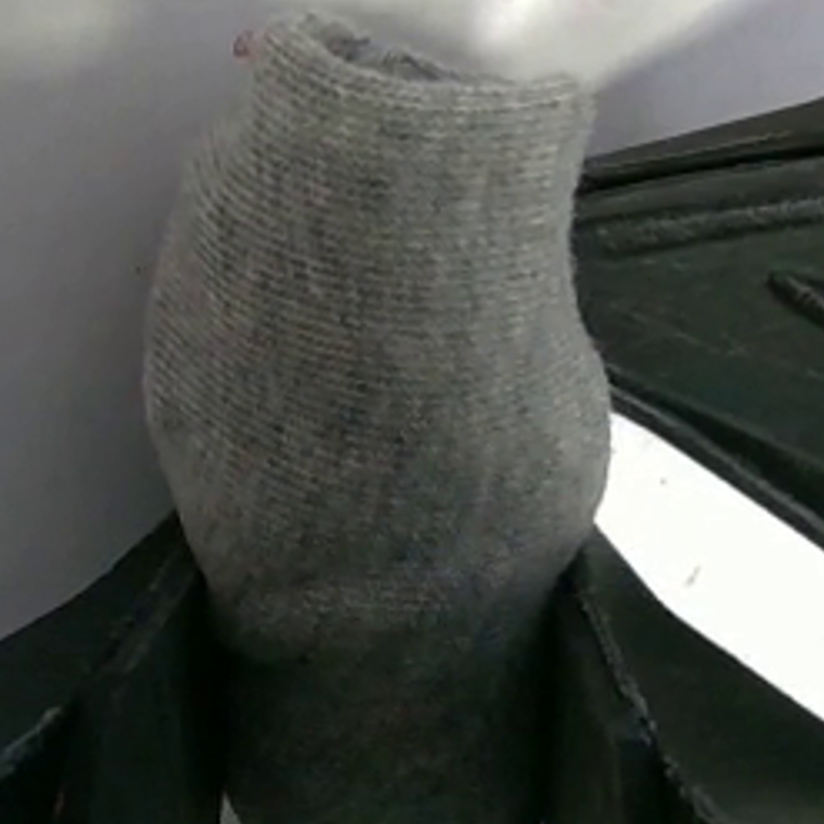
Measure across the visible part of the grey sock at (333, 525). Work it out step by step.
Physical size ≈ 3.6 cm
Edges: (185, 525), (592, 525)
Size in pixels = 592 − 185 = 407 px
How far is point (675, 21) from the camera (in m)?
0.178
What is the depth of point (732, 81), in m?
0.192
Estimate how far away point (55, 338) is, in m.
0.129
